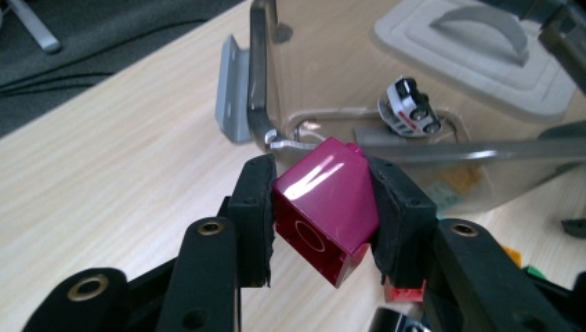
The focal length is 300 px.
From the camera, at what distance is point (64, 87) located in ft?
4.029

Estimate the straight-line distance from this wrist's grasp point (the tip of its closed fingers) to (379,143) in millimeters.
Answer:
207

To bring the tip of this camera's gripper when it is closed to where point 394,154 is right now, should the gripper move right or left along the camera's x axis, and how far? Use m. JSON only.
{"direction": "right", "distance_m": 0.038}

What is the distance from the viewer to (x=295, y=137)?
308 millimetres

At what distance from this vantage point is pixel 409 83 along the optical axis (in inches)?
10.44

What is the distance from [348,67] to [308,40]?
0.228 ft

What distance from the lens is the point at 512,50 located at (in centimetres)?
37.3

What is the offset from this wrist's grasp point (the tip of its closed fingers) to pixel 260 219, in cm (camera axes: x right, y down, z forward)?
(-1.8, 0.6, -3.7)

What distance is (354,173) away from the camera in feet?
0.332

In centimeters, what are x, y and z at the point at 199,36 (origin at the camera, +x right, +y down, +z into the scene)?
(-12.4, -17.3, 39.8)

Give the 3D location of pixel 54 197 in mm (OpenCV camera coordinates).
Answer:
(-217, 28, 271)

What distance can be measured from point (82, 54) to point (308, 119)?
1.470 metres

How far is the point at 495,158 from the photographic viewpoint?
14.6cm

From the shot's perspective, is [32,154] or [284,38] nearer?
[32,154]

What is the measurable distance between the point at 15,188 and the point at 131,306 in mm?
309

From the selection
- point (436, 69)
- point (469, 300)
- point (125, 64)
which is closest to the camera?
point (469, 300)

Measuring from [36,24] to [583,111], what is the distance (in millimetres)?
1926

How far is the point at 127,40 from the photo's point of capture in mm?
1398

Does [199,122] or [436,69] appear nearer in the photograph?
[199,122]

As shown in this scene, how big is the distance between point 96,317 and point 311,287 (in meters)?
0.203

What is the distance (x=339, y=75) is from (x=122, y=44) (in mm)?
1400

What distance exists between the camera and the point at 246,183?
0.087 metres

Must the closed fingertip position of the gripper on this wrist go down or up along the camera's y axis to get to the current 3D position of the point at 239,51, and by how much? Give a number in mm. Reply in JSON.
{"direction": "up", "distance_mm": 90}

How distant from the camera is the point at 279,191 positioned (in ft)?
0.310

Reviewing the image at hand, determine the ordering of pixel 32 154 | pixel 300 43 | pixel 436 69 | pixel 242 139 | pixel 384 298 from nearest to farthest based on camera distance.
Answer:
1. pixel 242 139
2. pixel 384 298
3. pixel 32 154
4. pixel 436 69
5. pixel 300 43

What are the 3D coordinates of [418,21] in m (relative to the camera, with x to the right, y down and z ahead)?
(0.171, -0.198, 0.408)

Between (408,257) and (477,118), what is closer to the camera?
(408,257)
